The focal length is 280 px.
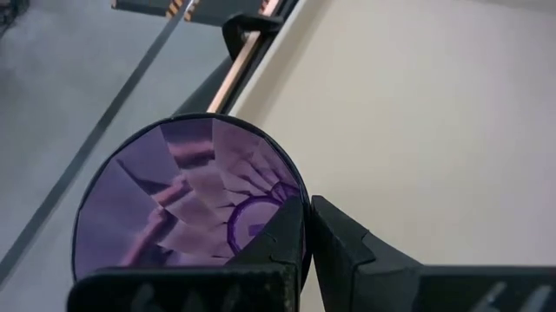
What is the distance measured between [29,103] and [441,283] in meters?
2.185

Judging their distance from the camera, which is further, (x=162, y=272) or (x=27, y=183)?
(x=27, y=183)

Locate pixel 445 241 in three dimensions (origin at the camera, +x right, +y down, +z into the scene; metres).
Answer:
(0.152, 0.076, 0.258)

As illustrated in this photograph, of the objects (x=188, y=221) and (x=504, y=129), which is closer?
(x=188, y=221)

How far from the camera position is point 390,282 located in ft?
0.142

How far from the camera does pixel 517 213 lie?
0.254 metres

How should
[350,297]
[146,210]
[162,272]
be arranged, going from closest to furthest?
[162,272] → [350,297] → [146,210]

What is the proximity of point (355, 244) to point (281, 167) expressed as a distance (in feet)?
0.212

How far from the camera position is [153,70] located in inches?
60.97

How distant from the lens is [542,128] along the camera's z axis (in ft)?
0.909

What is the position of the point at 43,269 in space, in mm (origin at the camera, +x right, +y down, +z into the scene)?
(-1050, 491, 1234)

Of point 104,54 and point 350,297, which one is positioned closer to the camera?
point 350,297

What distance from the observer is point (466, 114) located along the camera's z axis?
0.295 meters

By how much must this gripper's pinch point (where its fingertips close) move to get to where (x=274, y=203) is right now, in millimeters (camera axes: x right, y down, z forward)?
(-13, 2, 25)

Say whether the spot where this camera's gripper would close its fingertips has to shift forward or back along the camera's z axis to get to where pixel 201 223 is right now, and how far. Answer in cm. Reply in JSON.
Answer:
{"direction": "forward", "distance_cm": 3.0}

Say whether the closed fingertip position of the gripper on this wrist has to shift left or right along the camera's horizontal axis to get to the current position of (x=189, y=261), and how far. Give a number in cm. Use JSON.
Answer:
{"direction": "left", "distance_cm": 5.3}

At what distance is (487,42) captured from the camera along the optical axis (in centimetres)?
32.1

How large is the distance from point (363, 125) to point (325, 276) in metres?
0.251

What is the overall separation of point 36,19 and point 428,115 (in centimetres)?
255.6

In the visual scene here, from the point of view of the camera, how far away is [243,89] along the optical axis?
0.339 m

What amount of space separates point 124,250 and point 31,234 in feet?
5.364

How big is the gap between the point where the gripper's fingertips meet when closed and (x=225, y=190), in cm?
4.8

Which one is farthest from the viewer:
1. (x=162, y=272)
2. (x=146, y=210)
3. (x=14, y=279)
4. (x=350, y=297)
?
(x=14, y=279)

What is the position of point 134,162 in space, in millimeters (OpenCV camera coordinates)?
(-70, 2, 133)

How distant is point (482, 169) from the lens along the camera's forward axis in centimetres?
27.3

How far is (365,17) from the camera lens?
0.362m

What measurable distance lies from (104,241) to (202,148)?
0.060m
